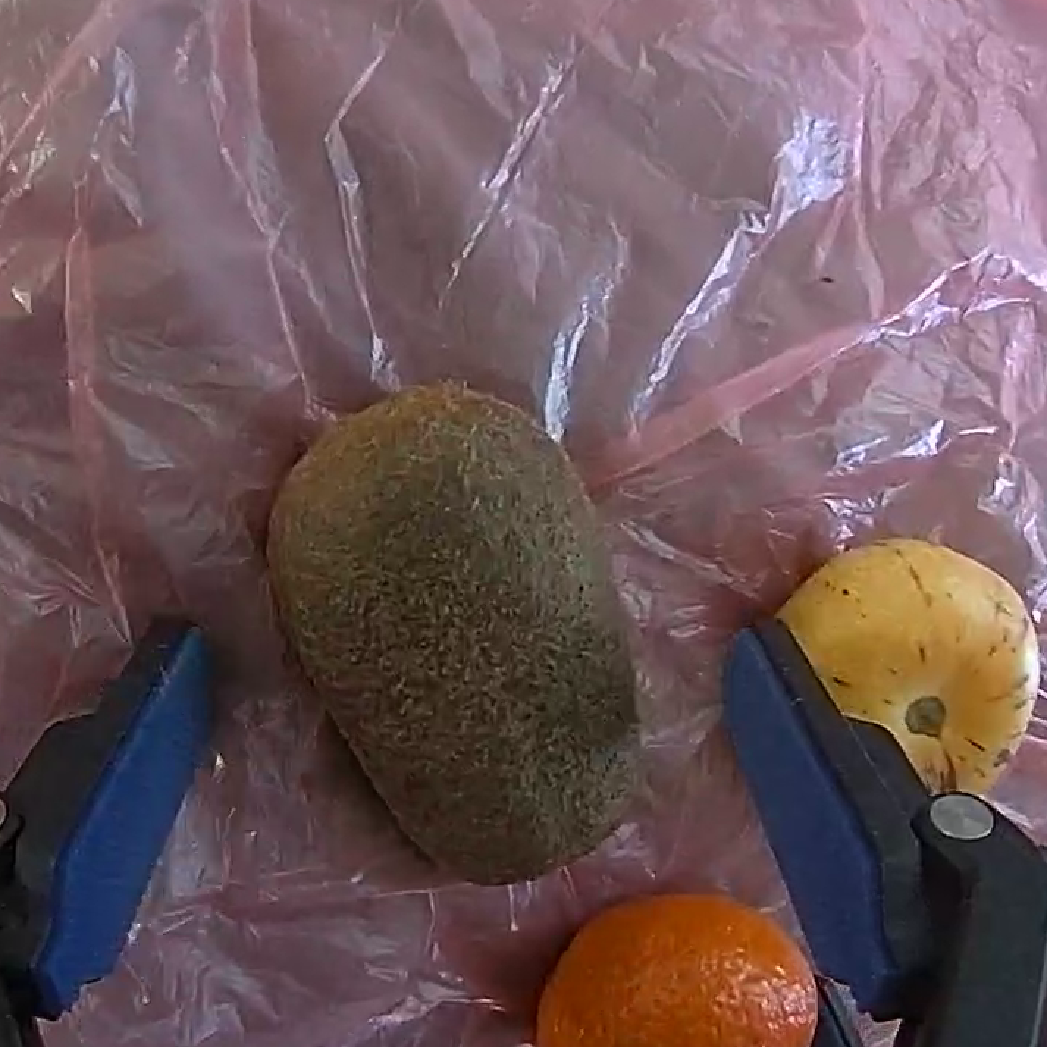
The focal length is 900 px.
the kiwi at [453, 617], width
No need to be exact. About 0.04 m.
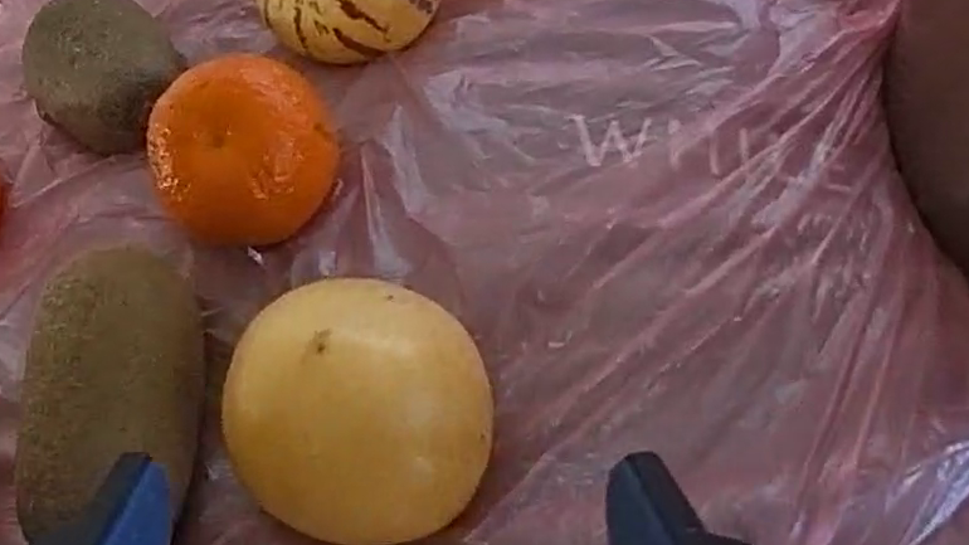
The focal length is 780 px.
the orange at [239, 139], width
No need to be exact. About 0.05 m.
